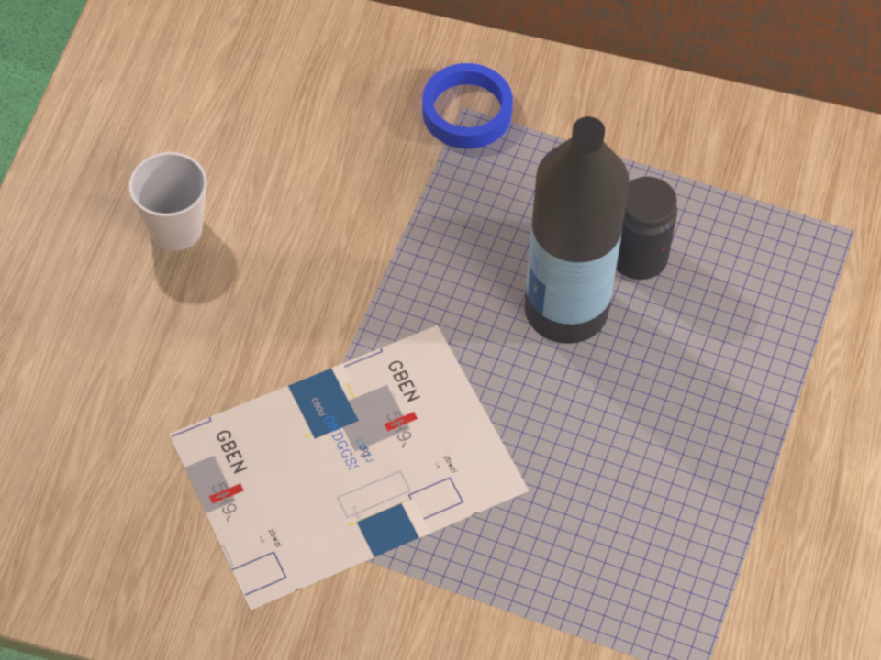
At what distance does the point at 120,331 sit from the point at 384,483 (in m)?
0.32

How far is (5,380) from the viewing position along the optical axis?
2.10m

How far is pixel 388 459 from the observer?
81.27 inches

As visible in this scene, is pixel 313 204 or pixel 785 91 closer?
pixel 313 204

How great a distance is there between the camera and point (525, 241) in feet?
7.21

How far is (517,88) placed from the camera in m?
2.30

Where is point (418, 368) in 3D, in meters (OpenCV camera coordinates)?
(-0.023, 0.039, 2.118)

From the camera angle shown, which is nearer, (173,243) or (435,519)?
(435,519)

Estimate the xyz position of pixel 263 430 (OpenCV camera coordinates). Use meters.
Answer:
(-0.177, 0.100, 2.079)

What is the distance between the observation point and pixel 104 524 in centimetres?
202.5

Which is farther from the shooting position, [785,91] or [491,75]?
[785,91]

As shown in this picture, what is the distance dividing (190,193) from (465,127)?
0.30m

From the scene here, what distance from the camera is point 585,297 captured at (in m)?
2.06

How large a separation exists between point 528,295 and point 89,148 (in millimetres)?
515

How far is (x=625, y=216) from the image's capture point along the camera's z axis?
6.871 feet

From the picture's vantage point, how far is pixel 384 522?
6.656ft

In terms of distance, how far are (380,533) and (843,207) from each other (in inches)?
24.57

